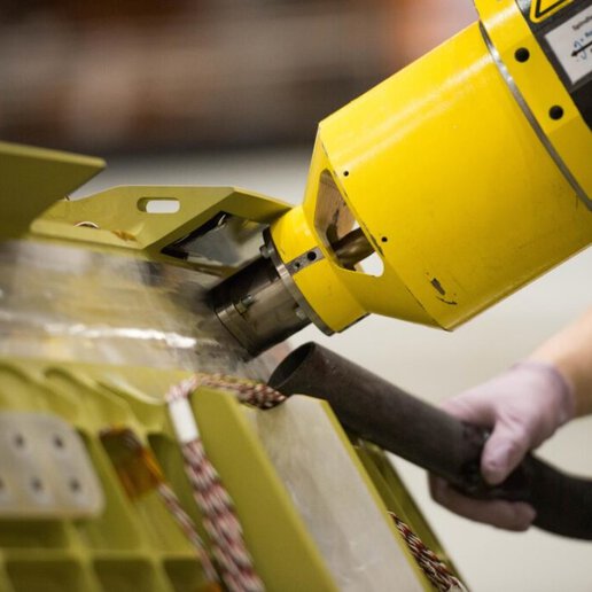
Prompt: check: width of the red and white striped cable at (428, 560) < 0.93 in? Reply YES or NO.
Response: YES

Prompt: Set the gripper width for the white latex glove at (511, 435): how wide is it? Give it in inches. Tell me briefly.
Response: Maybe 3.2 in.

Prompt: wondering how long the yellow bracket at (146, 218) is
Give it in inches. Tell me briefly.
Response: About 6.8 in, I think.

